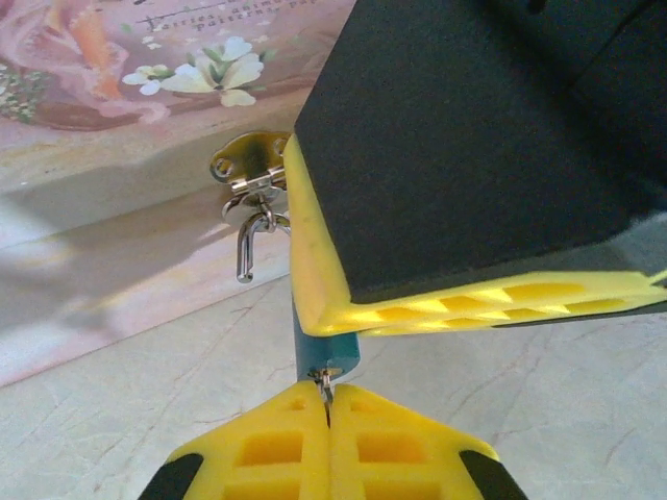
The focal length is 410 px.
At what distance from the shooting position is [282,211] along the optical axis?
12.0cm

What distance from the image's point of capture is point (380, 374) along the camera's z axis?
15.1 cm

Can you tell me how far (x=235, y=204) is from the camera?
11.5cm

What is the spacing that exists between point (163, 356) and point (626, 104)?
15.6 cm

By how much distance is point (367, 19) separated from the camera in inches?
2.43

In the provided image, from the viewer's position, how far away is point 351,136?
0.061 m

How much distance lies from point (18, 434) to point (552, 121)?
7.06 inches

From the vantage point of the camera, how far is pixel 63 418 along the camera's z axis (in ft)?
0.466

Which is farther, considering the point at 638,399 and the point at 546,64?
the point at 638,399

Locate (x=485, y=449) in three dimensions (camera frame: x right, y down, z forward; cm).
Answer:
(2.4, 3.1, 6.3)

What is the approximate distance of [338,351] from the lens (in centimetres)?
8.7

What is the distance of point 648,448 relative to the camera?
0.139m

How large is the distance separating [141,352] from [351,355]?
0.337 ft

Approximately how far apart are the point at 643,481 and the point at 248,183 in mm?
159

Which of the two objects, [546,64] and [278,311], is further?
[278,311]

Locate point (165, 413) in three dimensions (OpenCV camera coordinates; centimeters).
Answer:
(-5.7, 5.7, 14.3)
